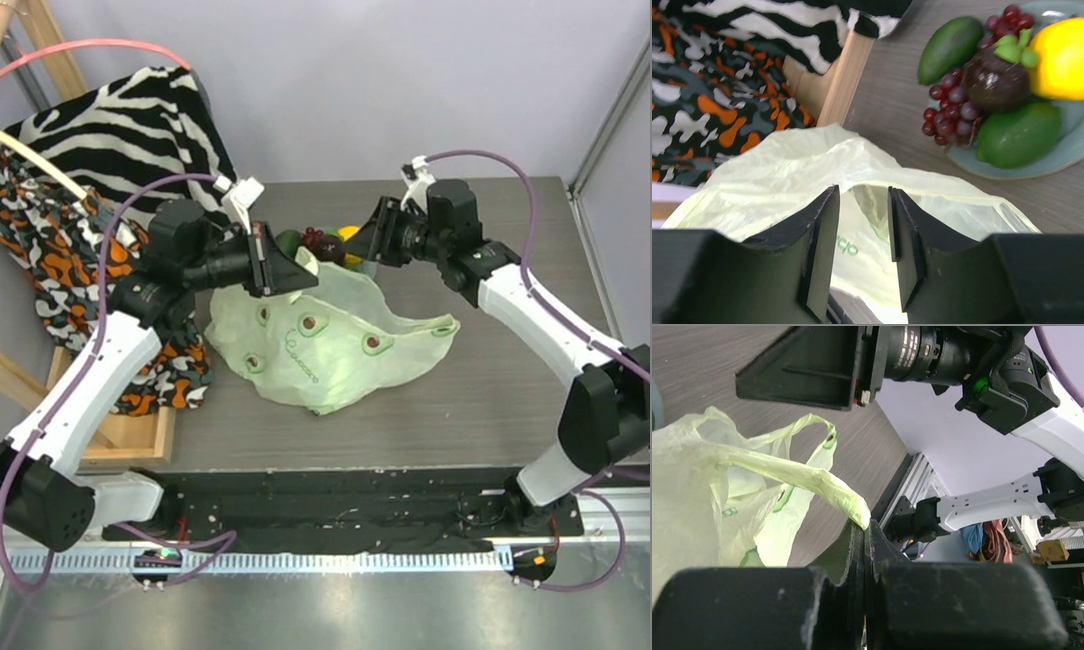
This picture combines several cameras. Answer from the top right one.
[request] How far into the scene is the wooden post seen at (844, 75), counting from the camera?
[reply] 50.2 cm or so.
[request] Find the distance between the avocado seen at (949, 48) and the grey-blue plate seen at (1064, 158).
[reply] 18.0 cm or so.
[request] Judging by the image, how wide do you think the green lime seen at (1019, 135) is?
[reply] About 5.6 cm across.
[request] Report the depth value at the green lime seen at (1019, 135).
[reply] Close to 25.9 cm.
